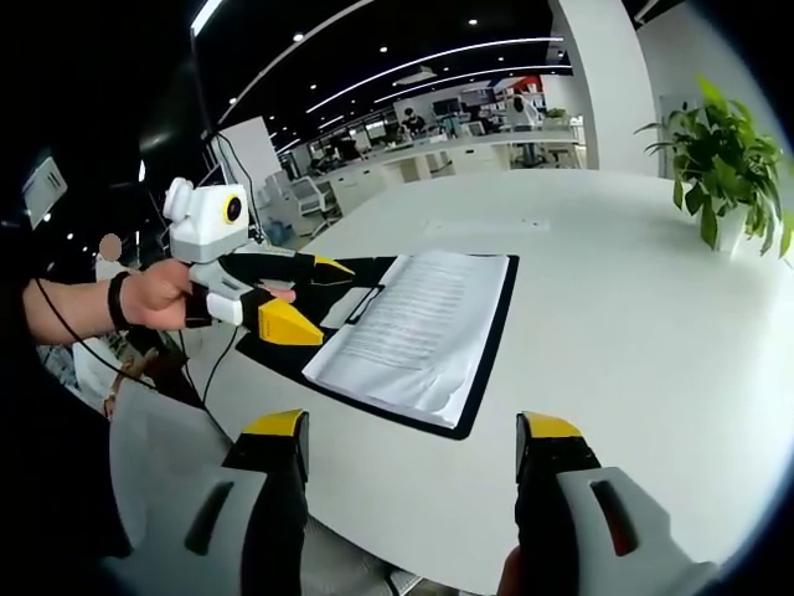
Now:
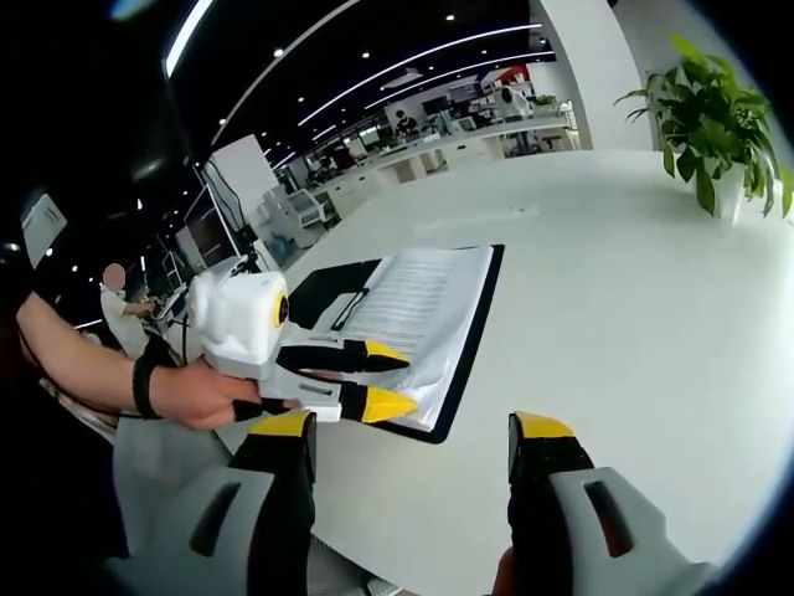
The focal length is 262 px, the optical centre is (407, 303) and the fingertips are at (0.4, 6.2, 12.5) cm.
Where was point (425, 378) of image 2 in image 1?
[447, 377]
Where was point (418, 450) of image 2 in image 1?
[440, 445]
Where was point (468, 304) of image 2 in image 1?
[486, 310]
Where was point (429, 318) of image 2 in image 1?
[449, 319]
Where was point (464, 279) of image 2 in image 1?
[482, 286]
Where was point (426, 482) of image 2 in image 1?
[448, 476]
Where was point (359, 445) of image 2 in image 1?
[378, 438]
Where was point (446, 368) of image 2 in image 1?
[467, 369]
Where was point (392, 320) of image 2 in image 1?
[411, 318]
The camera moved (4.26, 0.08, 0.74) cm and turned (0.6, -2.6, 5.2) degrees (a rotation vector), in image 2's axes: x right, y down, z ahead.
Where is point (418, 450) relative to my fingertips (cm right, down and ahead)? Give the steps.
In image 1: (440, 445)
Lens distortion: too large to triangulate
Estimated depth ≈ 20.2 cm
Right of the camera ≈ 1.0 cm
Down from the camera ≈ 12.7 cm
From the fingertips = (right, down, depth) − fingertips = (1.0, 12.7, 20.2) − (0.4, 6.2, 12.5) = (0.6, 6.5, 7.7) cm
Would closing now pinch that exact spot? no
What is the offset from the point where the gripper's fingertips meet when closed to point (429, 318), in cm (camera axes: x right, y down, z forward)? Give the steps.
In image 1: (449, 319)
Lens distortion: small
Without the rotation = (449, 319) rotated by (-0.6, 2.6, -5.2) degrees = (463, 317)
Shift in x = 463 − 429 = 34 px
Pixels from centre = 463 − 407 = 56 px
Depth = (focal length × move right − pixels from centre × move ahead) ÷ shift = (262 × 4.26 − 56 × 0.74) ÷ 34 = (1116.12 − 41.44) ÷ 34 = 1074.68 ÷ 34 = 31.6 cm
Right of the camera = (x − centre x) × depth ÷ focal length = (429 − 407) × 31.6 ÷ 262 = 2.7 cm
Down from the camera = (y − centre y) × depth ÷ focal length = (318 − 303) × 31.6 ÷ 262 = 1.8 cm
From the fingertips = (right, down, depth) − fingertips = (2.7, 1.8, 31.6) − (0.4, 6.2, 12.5) = (2.3, -4.4, 19.1) cm
Would closing now pinch that exact spot? no
